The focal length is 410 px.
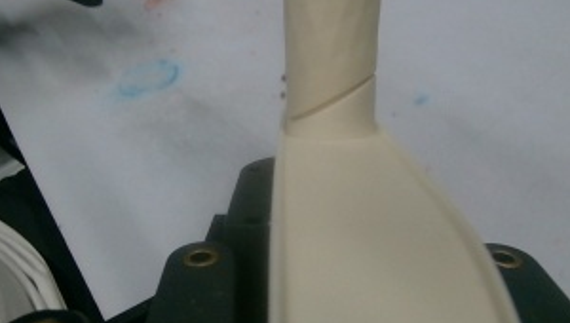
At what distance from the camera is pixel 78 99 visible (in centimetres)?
32.7

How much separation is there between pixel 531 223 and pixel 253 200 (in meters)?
0.18

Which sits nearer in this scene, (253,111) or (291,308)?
(291,308)

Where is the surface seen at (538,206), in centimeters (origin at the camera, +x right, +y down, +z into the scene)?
(13.2, 2.3, 21.0)

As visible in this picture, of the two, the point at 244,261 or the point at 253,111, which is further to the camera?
the point at 253,111

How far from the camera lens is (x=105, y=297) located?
8.26 inches

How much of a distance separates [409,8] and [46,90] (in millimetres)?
308

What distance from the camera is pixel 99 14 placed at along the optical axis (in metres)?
0.42

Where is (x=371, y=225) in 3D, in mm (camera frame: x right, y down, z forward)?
(17, 12, 79)

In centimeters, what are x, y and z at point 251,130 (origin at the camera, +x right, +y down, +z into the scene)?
(-2.2, -2.1, 27.6)

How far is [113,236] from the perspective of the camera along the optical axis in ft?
0.77

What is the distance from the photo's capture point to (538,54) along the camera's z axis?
290 mm

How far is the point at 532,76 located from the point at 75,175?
0.31 metres

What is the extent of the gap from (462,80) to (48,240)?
308 millimetres

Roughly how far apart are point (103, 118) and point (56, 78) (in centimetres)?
8.3

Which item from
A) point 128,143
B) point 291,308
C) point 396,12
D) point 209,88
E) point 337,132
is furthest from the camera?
point 396,12

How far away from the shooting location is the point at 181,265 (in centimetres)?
7.0

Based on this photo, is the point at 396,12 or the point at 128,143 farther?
the point at 396,12

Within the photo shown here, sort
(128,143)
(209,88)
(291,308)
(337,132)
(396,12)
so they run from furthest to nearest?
(396,12), (209,88), (128,143), (337,132), (291,308)

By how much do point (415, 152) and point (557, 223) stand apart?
0.08 meters

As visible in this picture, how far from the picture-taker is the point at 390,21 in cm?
34.0

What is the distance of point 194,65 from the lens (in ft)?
1.10

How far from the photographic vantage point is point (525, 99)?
10.30 inches
